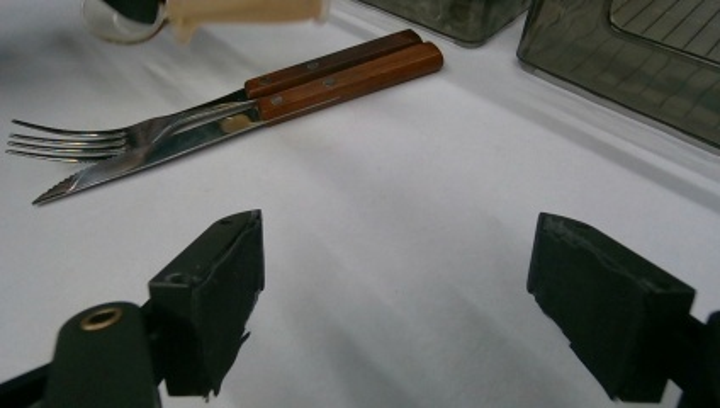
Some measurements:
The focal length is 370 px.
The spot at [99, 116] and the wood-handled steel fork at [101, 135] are 23 mm apart.
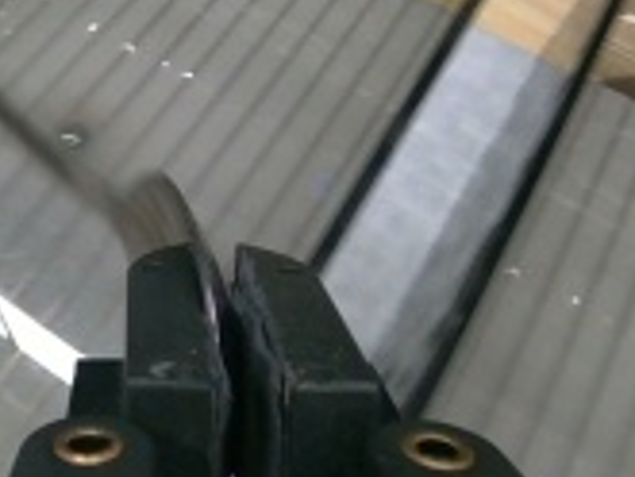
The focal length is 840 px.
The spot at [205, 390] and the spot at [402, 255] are 157 mm apart.
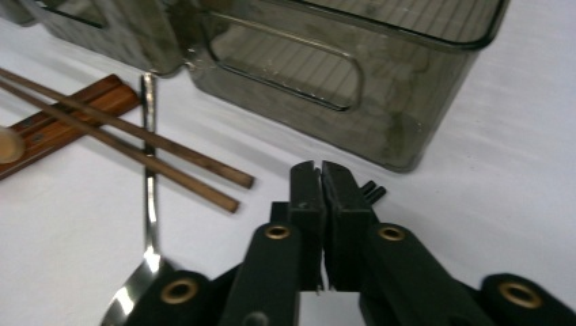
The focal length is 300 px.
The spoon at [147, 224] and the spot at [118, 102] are 89 mm apart.
